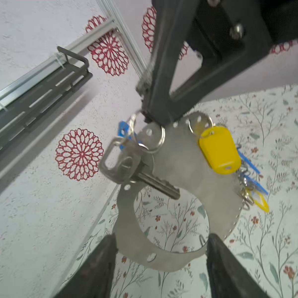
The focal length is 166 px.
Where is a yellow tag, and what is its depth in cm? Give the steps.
Pixel: (218, 149)
Edge pixels: (205, 157), (235, 144)
Size in the image = √((235 - 205)² + (157 - 144)²) = 33 px
True size ≈ 2.2 cm
Depth = focal length × true size / size in the image = 166 × 2.2 / 33 = 11.1 cm
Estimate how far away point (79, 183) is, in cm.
57.6
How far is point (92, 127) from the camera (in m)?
0.620
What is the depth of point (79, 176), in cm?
57.7
